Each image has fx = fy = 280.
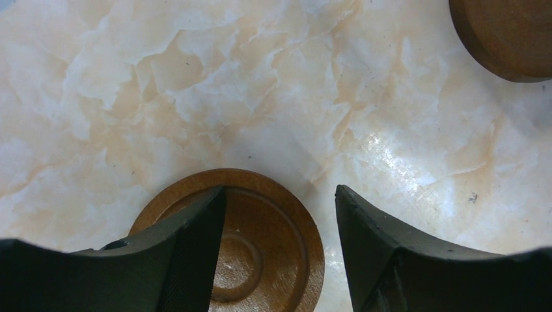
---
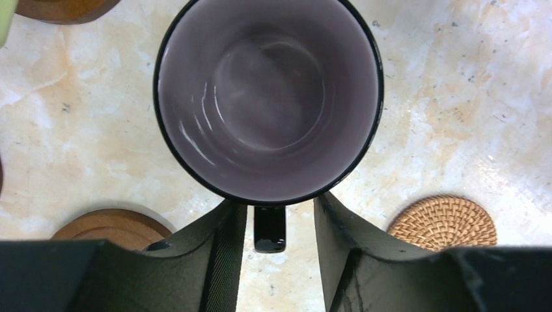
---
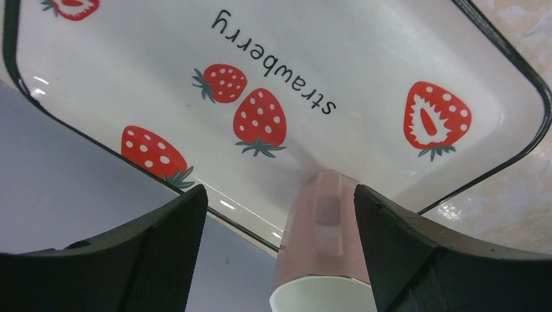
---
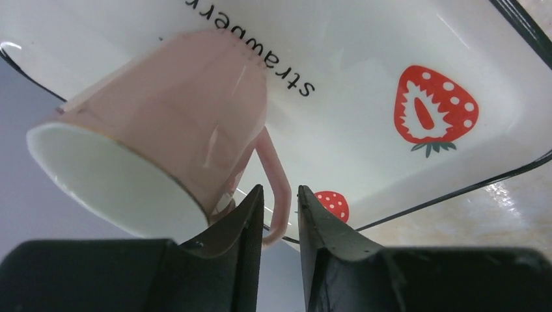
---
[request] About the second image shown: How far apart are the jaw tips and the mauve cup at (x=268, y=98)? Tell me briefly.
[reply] I estimate 2.1 in.
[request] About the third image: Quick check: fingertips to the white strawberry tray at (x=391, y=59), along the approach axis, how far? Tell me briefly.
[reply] The white strawberry tray at (x=391, y=59) is 3.6 in ahead.
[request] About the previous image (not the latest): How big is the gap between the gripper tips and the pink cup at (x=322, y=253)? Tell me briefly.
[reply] Close to 2.0 in.
